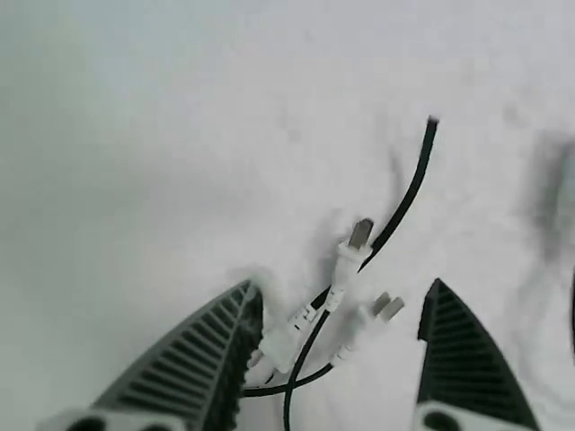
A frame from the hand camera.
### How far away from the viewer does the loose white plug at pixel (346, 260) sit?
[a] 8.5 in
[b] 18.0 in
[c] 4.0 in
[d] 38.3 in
[a]

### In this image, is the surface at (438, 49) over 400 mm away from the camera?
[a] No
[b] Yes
[a]

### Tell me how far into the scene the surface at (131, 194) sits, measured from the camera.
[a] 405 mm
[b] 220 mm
[b]

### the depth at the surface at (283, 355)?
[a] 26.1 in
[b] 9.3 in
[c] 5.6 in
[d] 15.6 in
[b]

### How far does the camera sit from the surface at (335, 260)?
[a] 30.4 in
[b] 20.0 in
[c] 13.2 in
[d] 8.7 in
[d]

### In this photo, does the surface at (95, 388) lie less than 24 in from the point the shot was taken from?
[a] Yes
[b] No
[a]

